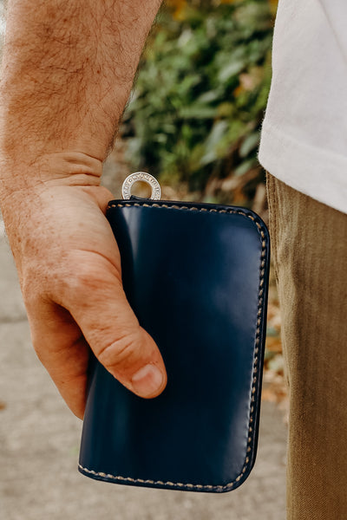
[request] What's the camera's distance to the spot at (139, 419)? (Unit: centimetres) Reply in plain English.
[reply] Maybe 44.5 cm.
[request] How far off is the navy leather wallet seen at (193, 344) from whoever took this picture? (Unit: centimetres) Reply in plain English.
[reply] The depth is 44.0 cm.
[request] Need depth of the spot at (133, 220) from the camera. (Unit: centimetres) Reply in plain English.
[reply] Looks like 45.4 cm.
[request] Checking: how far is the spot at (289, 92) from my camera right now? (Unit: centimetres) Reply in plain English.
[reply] It's 41.2 cm away.
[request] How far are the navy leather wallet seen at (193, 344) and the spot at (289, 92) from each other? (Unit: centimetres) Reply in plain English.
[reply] ~13.7 cm
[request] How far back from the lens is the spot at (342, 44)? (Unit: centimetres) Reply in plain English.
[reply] Roughly 38.3 cm from the viewpoint.
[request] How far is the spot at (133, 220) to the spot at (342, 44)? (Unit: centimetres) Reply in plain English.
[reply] The distance is about 14.4 cm.
